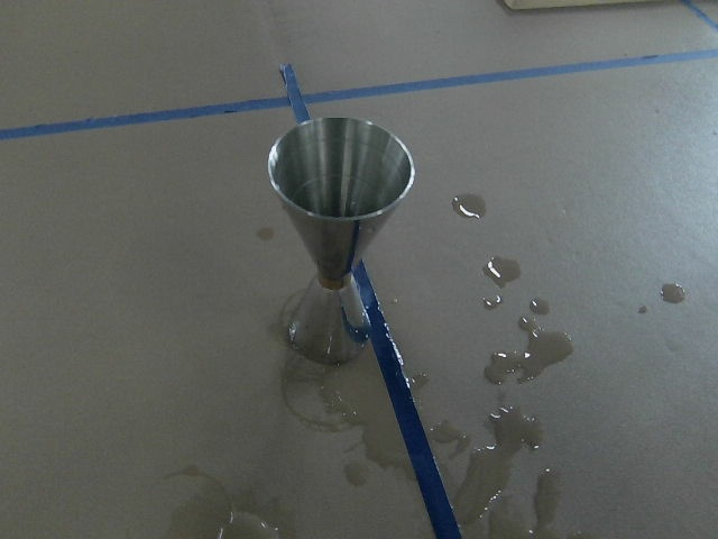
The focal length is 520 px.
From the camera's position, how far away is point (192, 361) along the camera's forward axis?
0.252 metres

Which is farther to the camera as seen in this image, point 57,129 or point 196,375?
point 57,129

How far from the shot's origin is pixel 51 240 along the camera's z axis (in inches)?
11.15

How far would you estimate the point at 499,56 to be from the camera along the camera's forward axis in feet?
1.364

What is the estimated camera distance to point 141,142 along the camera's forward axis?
1.084ft

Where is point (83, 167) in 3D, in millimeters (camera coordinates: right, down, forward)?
(-166, -63, 314)

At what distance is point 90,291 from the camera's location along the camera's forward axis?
0.268m

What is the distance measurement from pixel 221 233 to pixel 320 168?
122 millimetres

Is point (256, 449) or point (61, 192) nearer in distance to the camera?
point (256, 449)

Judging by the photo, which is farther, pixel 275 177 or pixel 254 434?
pixel 254 434

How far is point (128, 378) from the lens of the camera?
244mm

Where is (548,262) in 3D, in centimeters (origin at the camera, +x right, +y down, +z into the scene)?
(11.0, -0.6, 30.3)

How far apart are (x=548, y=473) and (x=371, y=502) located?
0.081 m

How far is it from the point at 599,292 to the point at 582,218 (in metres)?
0.054

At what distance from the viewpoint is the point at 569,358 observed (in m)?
0.269

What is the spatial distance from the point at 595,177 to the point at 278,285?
22.2 cm

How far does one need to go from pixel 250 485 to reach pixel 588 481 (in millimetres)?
151

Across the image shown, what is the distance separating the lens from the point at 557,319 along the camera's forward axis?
0.926 feet

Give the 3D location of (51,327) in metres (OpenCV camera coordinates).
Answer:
(-0.151, 0.027, 0.255)

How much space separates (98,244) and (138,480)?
131mm

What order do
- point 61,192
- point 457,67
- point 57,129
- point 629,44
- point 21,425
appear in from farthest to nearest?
1. point 629,44
2. point 457,67
3. point 57,129
4. point 61,192
5. point 21,425

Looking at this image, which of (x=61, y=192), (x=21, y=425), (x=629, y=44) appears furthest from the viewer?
(x=629, y=44)

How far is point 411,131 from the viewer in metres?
0.357
